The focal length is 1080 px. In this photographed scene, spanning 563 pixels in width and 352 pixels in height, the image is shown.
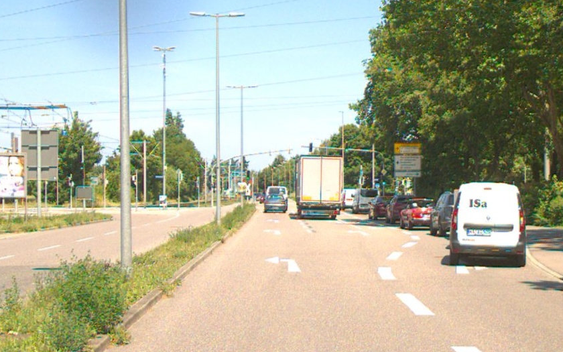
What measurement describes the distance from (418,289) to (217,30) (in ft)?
97.3

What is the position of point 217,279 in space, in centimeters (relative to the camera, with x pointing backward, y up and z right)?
(-1977, -179, -117)

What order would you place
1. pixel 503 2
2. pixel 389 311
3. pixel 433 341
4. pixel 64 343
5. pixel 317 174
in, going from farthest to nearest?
pixel 317 174, pixel 503 2, pixel 389 311, pixel 433 341, pixel 64 343

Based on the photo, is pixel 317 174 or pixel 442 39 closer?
pixel 442 39

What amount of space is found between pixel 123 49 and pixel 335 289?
519 cm

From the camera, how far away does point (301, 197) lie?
6556cm

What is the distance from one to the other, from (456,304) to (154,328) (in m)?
5.16

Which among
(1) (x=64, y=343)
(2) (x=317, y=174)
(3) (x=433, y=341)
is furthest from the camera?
(2) (x=317, y=174)

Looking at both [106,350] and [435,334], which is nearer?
[106,350]

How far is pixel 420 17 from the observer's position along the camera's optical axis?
5230 centimetres

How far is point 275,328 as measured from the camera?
12543mm

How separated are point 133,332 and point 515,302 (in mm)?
6715

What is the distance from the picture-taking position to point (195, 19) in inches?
1832

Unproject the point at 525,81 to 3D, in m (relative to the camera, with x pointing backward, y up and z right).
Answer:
(-51.53, 4.32, 11.68)

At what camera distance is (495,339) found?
464 inches

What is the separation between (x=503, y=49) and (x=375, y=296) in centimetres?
3619

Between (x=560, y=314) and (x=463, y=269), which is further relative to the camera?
(x=463, y=269)

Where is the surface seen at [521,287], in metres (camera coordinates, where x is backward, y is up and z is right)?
(-18.77, -1.87, 4.19)

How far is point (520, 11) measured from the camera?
1930 inches

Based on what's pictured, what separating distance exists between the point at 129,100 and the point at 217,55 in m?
28.4

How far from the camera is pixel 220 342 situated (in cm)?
1133

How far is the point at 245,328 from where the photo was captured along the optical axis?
1259 centimetres

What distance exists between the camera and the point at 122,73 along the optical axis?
59.2ft
